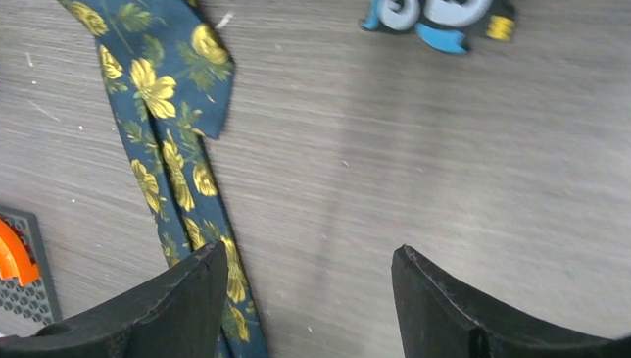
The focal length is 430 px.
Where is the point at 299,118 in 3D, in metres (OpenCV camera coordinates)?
(-0.010, -0.037, 0.259)

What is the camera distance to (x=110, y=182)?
34.6 centimetres

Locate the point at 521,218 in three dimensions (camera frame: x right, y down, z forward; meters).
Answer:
(0.110, 0.021, 0.223)

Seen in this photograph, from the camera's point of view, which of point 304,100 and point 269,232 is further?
point 269,232

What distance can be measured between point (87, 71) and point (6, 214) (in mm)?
194

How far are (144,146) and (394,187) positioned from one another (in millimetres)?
183

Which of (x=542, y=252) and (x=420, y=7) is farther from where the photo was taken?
(x=542, y=252)

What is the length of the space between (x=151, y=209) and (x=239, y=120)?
11.2 centimetres

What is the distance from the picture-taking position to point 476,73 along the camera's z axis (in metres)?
0.21

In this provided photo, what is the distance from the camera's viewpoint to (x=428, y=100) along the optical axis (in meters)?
0.23

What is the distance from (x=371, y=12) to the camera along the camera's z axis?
207mm

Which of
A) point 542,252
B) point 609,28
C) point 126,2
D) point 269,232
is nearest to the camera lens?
point 609,28

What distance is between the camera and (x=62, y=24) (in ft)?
1.04

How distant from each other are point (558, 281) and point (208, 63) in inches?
9.51

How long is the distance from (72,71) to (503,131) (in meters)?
0.31

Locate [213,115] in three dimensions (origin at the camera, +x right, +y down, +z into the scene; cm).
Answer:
(-6.8, -4.2, 28.3)

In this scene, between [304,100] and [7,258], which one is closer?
[304,100]

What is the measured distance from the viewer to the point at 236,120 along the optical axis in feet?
0.91

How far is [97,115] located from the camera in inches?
12.93

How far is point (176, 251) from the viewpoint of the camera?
331mm

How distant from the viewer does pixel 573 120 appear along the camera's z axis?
201 millimetres

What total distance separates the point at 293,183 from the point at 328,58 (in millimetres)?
81

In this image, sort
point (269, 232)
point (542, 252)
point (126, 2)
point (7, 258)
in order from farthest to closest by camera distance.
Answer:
point (7, 258)
point (269, 232)
point (126, 2)
point (542, 252)
